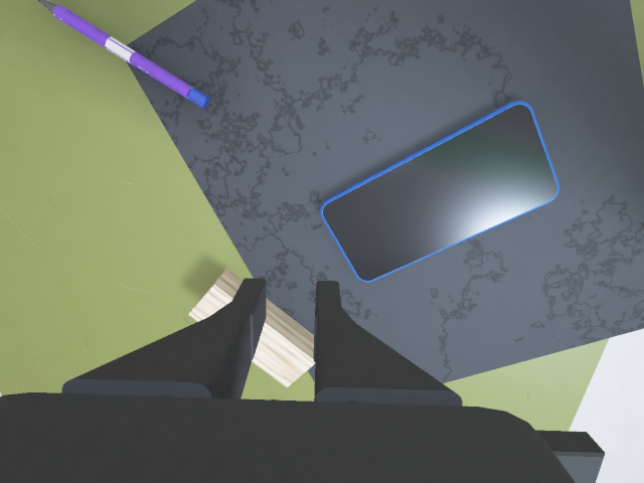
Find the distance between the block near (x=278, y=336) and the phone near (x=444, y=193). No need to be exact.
158 mm
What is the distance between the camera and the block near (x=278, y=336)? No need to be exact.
Roughly 273 mm from the viewpoint.
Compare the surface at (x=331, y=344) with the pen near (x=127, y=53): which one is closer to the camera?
The surface at (x=331, y=344), it seems.
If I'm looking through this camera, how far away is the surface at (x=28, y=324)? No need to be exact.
Somewhere near 329 mm.
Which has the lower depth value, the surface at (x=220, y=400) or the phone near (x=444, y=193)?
Should be the surface at (x=220, y=400).
